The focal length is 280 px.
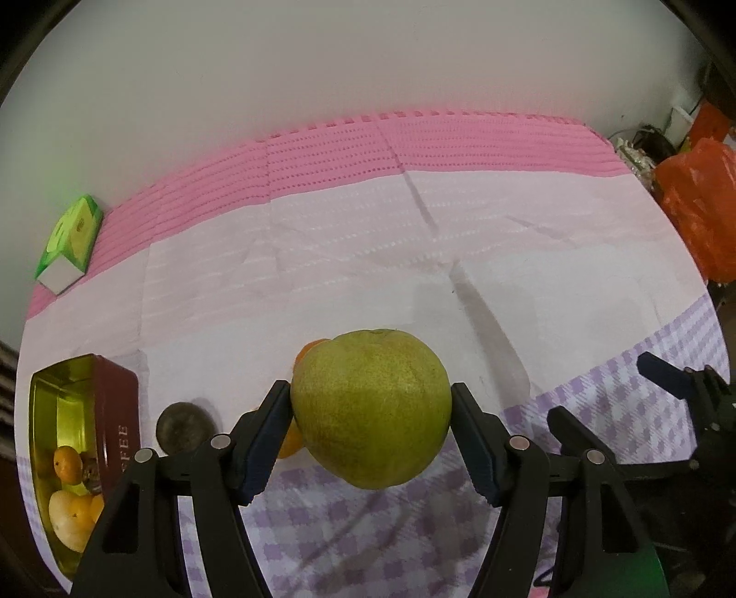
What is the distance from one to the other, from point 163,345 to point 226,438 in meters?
0.18

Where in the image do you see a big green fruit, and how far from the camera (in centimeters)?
(371, 407), 8.8 centimeters

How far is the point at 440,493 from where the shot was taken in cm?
14.7

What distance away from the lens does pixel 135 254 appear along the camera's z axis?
0.24m

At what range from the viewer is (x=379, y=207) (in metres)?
0.25

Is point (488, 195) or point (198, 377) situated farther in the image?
point (488, 195)

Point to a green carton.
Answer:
[70,242]

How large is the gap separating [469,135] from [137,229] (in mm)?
462

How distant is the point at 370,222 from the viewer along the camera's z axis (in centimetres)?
24.3

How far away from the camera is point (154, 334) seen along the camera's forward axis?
200 mm

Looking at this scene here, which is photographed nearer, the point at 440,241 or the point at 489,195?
the point at 440,241

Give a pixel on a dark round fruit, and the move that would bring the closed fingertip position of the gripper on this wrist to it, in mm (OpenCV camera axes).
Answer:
[181,429], offset (-122, 41, 12)

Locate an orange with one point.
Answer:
(302, 355)

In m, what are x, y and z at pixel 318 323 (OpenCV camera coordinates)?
(-0.036, 0.008, 0.201)

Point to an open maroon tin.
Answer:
(117, 410)

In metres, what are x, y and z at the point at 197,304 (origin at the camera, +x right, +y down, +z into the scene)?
(-0.147, -0.007, 0.211)

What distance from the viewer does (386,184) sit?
0.874 feet

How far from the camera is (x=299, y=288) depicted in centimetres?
21.5

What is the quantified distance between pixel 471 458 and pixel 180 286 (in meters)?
0.26

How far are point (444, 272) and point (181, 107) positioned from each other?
38.0 cm

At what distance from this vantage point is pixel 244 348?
0.19 metres

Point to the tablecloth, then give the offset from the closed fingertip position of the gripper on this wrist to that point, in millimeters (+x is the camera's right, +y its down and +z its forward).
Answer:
(414, 258), offset (37, -78, 93)
